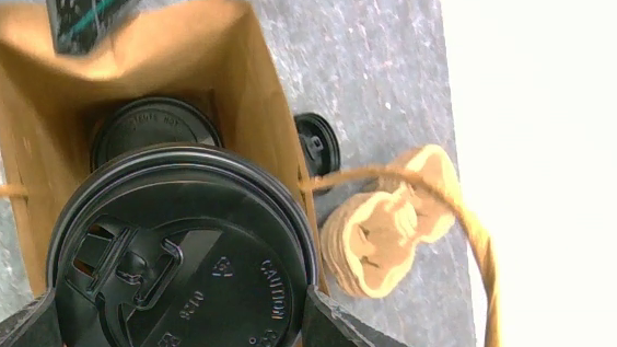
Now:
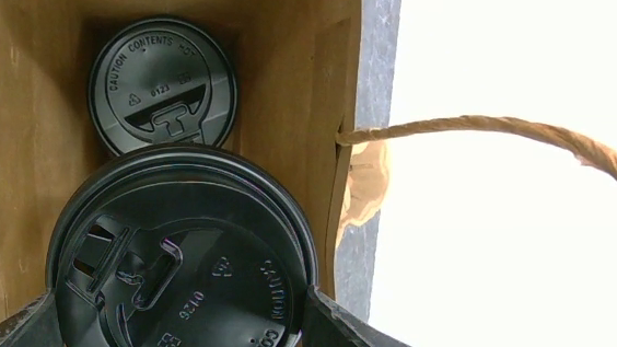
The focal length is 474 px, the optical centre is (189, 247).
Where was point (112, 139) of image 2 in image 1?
hidden
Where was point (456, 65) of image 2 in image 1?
[515, 68]
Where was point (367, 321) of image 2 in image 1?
[476, 345]
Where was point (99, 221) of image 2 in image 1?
moved
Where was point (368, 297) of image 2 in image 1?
[471, 319]
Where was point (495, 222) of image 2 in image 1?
[599, 219]
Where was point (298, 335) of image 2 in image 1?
moved
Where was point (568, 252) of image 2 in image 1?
out of view
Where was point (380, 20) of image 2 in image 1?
[423, 44]
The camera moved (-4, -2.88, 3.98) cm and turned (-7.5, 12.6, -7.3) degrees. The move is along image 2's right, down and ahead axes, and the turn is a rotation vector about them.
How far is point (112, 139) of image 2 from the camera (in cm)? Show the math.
Match in image 1: hidden, so can't triangulate
Estimated depth ≈ 28.7 cm
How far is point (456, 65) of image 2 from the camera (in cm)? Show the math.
Match in image 1: (515, 68)
Lens distortion: small
Corrected for the turn = (515, 68) rotated by (7.5, -12.6, 7.3) degrees = (413, 55)
Disparity in x = 413 - 456 = -43 px
Pixels from centre = 413 - 189 = 224 px
Depth = (focal length * move right - pixels from centre * move ahead) / disparity = (474 * (-4) - 224 * 3.98) / (-43) = (-1896 - 891.52) / (-43) = -2787.52 / (-43) = 64.8 cm
